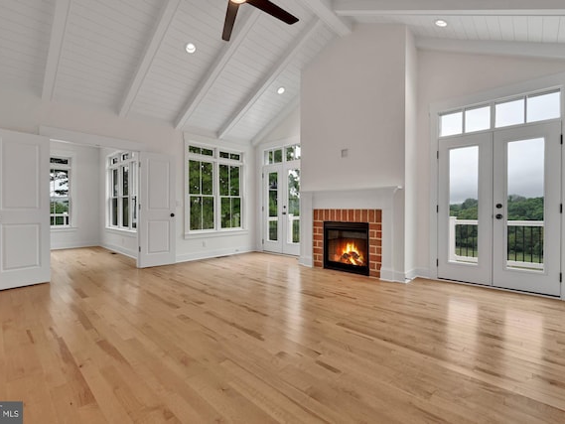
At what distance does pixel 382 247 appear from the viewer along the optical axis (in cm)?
456

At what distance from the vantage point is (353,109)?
15.9ft

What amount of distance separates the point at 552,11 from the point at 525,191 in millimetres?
1959

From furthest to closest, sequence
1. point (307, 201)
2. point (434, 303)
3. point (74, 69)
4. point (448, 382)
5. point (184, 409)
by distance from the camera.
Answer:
point (307, 201), point (74, 69), point (434, 303), point (448, 382), point (184, 409)

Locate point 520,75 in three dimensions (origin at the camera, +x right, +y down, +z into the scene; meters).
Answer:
(3.02, -1.73, 3.86)

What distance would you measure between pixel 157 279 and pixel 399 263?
3670mm

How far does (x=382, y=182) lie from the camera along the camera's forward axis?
4544 mm

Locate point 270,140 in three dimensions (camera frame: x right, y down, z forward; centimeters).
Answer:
(-30, -169, 697)

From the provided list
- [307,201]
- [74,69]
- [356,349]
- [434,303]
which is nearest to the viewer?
[356,349]

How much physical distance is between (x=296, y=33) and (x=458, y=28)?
90.0 inches

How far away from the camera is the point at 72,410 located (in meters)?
1.54

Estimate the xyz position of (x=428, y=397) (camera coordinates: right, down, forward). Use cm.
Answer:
(83, 106, 172)

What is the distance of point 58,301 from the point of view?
134 inches

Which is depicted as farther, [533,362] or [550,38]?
[550,38]

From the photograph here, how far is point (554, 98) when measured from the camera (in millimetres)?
3689

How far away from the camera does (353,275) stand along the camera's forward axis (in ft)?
15.7

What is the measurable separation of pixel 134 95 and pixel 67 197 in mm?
5129

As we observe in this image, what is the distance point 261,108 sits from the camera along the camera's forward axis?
6.26 metres

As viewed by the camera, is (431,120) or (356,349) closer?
(356,349)

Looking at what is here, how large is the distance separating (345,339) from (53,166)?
8.90 meters

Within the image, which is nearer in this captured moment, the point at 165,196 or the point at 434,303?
the point at 434,303

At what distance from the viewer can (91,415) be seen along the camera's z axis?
4.93 ft

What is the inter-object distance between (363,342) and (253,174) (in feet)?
17.9
